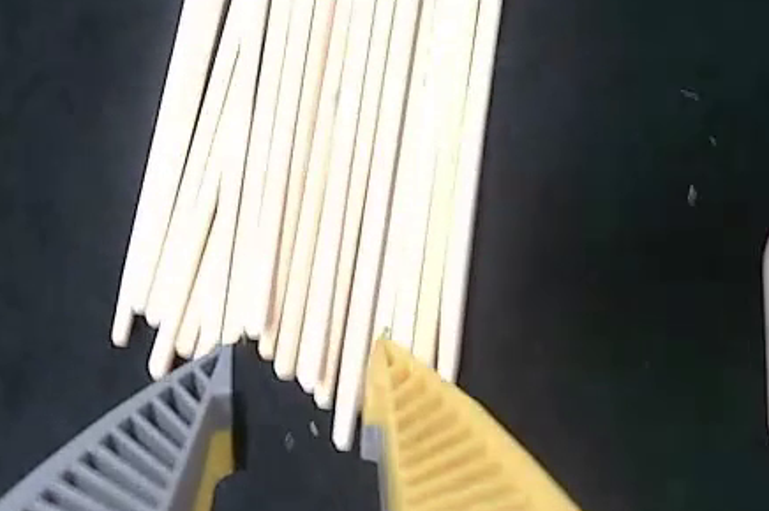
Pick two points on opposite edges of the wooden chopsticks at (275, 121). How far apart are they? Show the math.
Physical size: about 8.9 cm
Opposite edges: (161, 107), (482, 147)
Size in the image = sqrt((482 - 161)^2 + (147 - 107)^2) = 323 px
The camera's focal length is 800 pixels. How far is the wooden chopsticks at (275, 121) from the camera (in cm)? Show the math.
Distance from the camera = focal length * physical size / size in the image = 800 * 8.9 / 323 = 22.0 cm
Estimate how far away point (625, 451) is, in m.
0.199
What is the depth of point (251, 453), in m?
0.221
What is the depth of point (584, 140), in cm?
20.3
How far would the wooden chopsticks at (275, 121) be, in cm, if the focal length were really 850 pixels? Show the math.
Distance from the camera = focal length * physical size / size in the image = 850 * 8.9 / 323 = 23.4 cm
